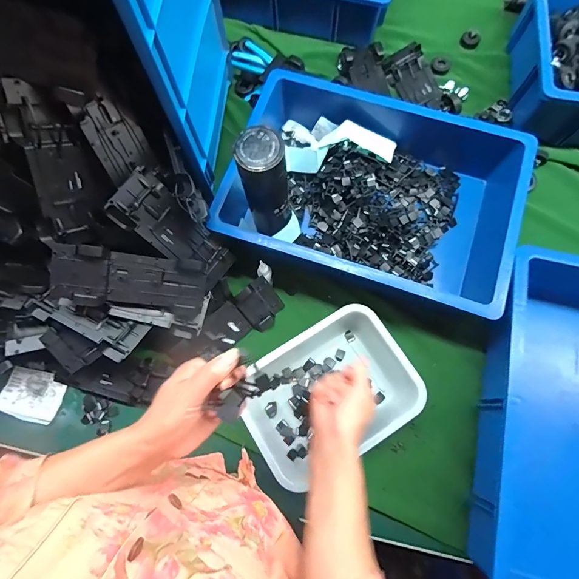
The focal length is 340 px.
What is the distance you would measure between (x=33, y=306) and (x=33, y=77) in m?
0.302

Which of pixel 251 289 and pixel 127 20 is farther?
pixel 251 289

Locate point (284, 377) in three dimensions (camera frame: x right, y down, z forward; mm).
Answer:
(-9, 145, 562)

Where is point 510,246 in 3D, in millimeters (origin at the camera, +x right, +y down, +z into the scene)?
(322, -62, 496)

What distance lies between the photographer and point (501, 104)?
26.21 inches

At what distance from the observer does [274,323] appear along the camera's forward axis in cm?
58.8

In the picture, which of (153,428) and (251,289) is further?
(251,289)

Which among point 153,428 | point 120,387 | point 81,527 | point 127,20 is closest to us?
point 81,527

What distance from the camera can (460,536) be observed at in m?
0.483

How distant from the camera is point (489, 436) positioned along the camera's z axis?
0.464 meters

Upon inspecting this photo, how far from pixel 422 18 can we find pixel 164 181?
0.679m

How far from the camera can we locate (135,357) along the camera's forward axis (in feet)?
1.925

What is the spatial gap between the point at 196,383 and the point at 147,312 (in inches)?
9.52

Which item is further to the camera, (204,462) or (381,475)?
(381,475)

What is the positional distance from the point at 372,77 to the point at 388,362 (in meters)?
0.563

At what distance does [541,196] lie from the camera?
2.093 ft

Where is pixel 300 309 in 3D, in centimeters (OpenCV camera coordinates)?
(2.0, 3.5, 59.7)

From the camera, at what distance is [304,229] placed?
626mm

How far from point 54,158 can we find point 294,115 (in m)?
0.414

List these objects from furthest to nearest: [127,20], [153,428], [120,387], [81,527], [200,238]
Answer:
[120,387] > [200,238] > [127,20] > [153,428] > [81,527]

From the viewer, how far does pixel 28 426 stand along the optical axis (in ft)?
1.800

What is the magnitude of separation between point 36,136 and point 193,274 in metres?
0.240

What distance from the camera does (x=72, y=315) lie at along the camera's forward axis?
49.4 cm
